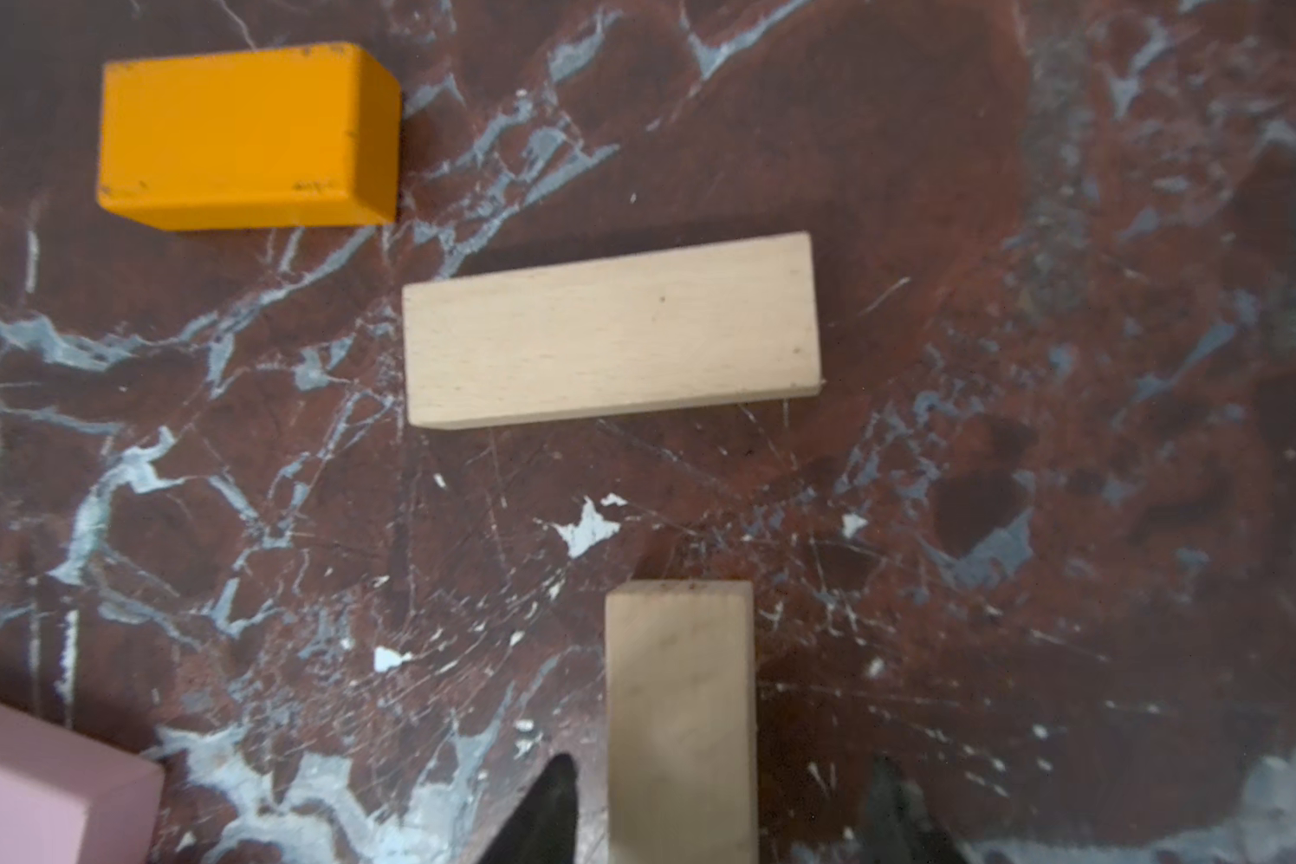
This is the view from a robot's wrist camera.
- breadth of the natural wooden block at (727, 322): 2.6 cm
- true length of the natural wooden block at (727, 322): 7.4 cm
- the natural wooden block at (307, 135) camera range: 11.3 cm
